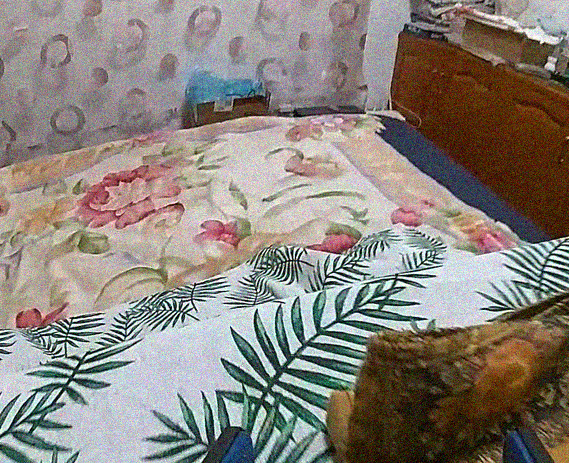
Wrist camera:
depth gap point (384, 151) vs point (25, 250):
0.376m.
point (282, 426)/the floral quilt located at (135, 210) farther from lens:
The floral quilt located at (135, 210).
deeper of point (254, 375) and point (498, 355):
Point (254, 375).
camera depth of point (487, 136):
1.499m.
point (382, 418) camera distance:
0.129m.
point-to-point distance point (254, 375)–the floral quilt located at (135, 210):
0.702m.
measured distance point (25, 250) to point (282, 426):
0.761m.
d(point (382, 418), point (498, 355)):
0.046m.
